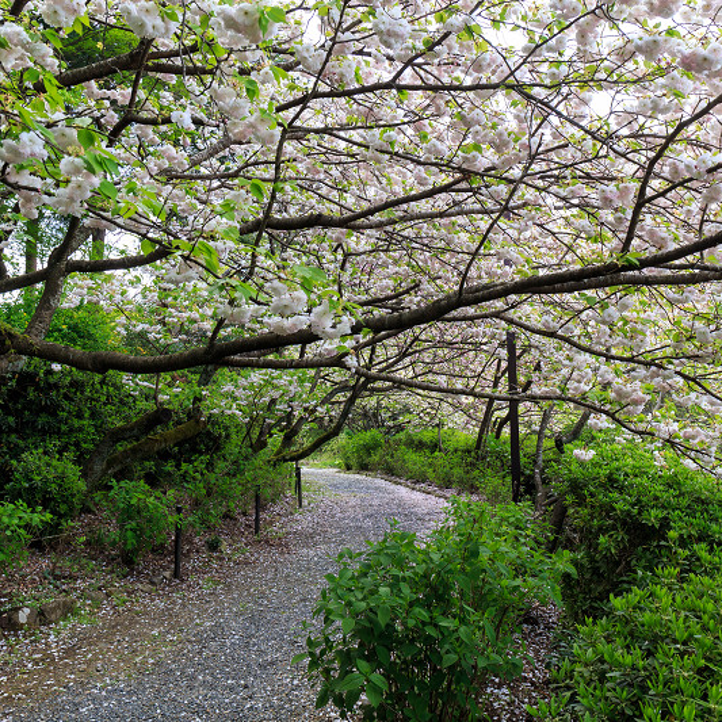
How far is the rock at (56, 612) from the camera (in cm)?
453.5
